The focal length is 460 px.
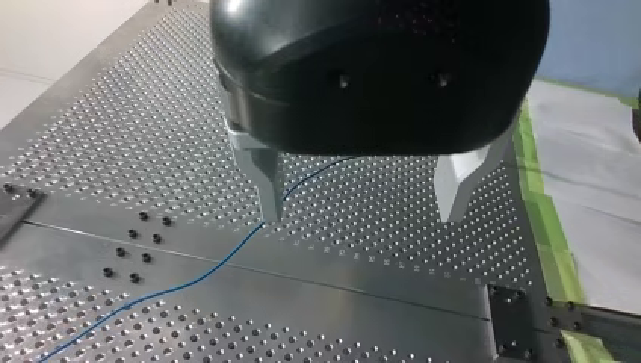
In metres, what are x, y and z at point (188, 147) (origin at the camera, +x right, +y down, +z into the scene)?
(-0.208, -0.073, 0.696)

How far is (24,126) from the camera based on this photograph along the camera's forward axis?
0.672 meters

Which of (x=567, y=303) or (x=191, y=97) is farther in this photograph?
(x=191, y=97)

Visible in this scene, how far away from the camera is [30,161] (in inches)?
24.55

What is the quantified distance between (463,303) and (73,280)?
0.452m

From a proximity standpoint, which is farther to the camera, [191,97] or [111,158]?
[191,97]

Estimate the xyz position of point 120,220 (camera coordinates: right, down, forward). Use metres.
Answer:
(-0.257, 0.030, 0.576)

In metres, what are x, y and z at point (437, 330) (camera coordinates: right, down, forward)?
(0.130, 0.156, 0.533)

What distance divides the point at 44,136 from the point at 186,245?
0.960ft

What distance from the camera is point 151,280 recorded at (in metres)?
0.521

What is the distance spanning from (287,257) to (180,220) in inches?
5.82

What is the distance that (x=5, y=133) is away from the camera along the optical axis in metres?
0.654

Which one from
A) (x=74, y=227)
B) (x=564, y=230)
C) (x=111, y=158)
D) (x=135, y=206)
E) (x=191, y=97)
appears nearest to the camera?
(x=74, y=227)

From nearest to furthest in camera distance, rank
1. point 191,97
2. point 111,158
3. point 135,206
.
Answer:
point 135,206, point 111,158, point 191,97

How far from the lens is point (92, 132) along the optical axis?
687mm

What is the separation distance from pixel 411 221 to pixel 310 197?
5.87 inches

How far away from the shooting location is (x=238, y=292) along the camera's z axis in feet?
1.727

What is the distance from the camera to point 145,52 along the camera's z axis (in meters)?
0.875

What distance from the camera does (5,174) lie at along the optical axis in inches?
23.58

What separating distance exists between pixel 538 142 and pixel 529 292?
14.93 inches

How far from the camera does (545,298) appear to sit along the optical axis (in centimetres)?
59.1

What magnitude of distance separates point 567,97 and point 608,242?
0.453 metres

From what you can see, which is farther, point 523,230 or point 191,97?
point 191,97
